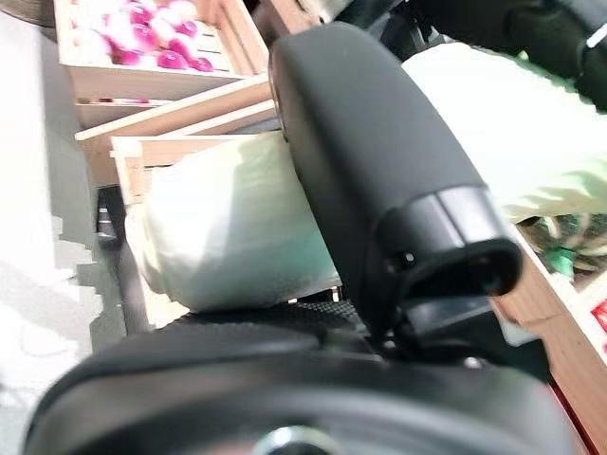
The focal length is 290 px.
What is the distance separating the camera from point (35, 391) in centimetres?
53.8

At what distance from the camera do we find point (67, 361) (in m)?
0.596

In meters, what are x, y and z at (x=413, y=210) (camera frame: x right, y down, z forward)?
(0.019, -0.002, 0.049)

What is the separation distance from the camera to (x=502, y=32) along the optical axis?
5.35 inches

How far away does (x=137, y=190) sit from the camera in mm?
459

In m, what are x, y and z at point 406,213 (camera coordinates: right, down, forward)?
(0.018, -0.001, 0.049)

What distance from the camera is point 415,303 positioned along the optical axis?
0.055 metres

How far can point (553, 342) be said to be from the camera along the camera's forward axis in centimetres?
32.3

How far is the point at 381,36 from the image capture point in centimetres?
16.9

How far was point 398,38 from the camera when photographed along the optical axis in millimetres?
171

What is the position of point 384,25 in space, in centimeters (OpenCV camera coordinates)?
(4.9, -11.5, 16.8)

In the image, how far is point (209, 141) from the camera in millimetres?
478
